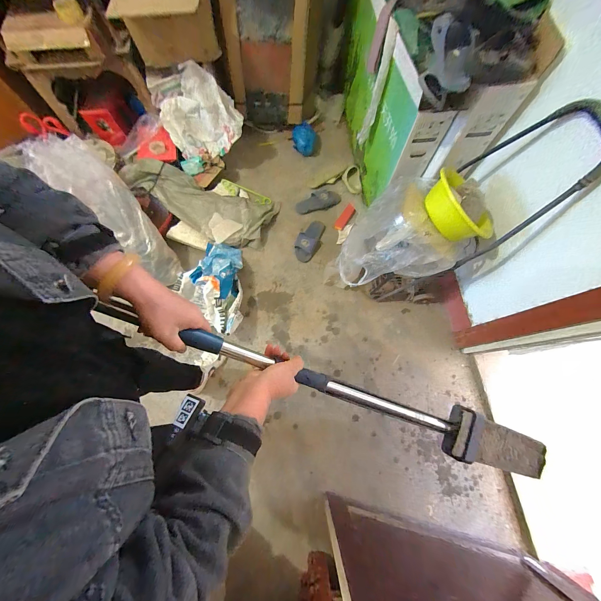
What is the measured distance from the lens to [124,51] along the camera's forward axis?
1355 mm

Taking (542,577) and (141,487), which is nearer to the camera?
(141,487)

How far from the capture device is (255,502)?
116.5 cm

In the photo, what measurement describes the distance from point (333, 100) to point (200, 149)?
97.0cm

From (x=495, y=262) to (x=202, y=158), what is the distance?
1.645 meters

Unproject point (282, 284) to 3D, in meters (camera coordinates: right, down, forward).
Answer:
(-0.104, -0.092, 1.450)

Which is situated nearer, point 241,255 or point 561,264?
point 561,264

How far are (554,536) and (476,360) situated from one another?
81.5 centimetres

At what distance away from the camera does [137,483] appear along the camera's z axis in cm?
21.0

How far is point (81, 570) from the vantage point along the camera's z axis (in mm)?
131

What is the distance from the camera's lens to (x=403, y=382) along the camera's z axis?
1286 mm

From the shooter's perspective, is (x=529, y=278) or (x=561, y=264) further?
(x=529, y=278)

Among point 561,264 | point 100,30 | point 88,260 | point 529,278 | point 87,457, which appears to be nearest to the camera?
point 87,457

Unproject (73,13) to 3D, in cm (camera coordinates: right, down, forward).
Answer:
(-107.9, -136.0, 122.0)

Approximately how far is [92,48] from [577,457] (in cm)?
310.0

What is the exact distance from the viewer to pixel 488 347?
116.6cm

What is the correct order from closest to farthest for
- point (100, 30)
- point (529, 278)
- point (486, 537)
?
1. point (529, 278)
2. point (486, 537)
3. point (100, 30)

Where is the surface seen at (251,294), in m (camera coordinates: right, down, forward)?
(-0.277, -0.032, 1.448)

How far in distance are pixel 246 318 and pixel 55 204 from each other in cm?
110.4

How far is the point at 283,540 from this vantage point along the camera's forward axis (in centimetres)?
112.9

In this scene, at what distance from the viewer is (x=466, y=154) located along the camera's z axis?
0.993 metres

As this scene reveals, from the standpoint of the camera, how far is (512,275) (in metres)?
0.984

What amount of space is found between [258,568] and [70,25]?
2.602 meters
